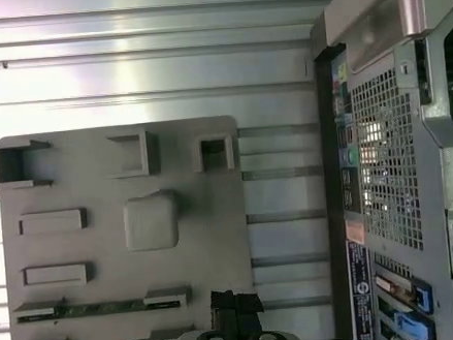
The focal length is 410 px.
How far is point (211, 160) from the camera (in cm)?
35.8
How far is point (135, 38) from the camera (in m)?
0.379
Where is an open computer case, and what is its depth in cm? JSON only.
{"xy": [397, 170], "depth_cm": 25.7}
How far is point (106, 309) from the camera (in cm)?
35.3
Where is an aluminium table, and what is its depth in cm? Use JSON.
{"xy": [139, 25], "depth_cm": 37.9}
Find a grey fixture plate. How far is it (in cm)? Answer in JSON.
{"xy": [190, 210], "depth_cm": 36.6}
